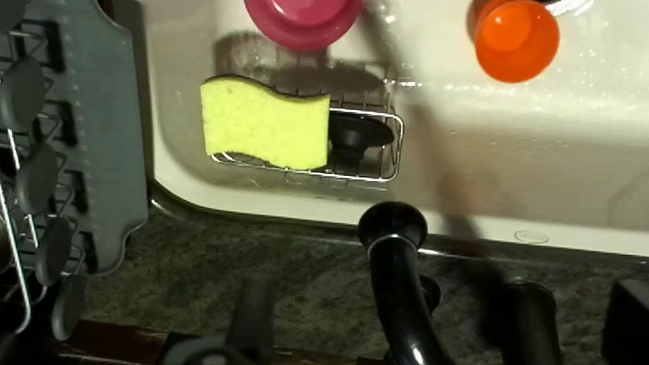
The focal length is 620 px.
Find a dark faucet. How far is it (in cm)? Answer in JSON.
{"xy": [392, 227], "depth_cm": 29.2}
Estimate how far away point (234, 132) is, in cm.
56.5
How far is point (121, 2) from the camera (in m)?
0.489
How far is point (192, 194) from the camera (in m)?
0.581
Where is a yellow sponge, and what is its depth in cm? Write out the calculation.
Position in the image: (265, 123)
Edges: (202, 112), (327, 133)
Size in the image = √((327 − 202)² + (133 − 112)²) = 127 px
Real size ≈ 11.4 cm
Depth = focal length × real size / size in the image = 620 × 11.4 / 127 = 55.7 cm
